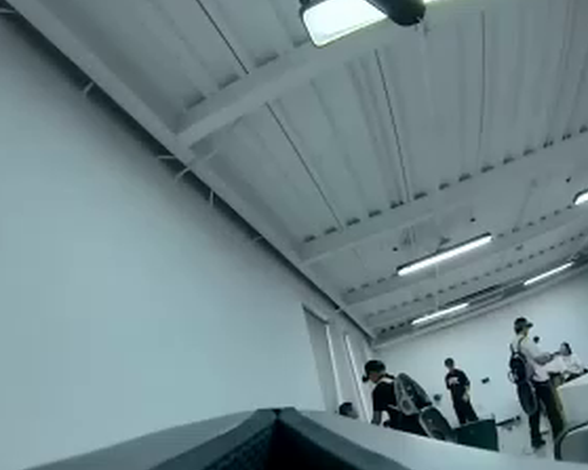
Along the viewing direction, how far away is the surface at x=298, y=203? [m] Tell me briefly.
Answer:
The surface at x=298, y=203 sits 2.702 m from the camera.
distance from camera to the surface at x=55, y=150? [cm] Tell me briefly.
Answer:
From the viewpoint of this photo, the surface at x=55, y=150 is 109.0 cm away.
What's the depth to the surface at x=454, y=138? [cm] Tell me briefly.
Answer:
Relative to the camera, the surface at x=454, y=138 sits at a depth of 238.6 cm.
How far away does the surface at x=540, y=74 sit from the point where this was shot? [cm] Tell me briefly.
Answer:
Relative to the camera, the surface at x=540, y=74 sits at a depth of 194.6 cm.
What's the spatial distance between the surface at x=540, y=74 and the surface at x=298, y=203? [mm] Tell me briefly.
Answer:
Taking depth into account, the surface at x=540, y=74 and the surface at x=298, y=203 are 2181 mm apart.
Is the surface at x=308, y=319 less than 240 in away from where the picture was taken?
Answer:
yes
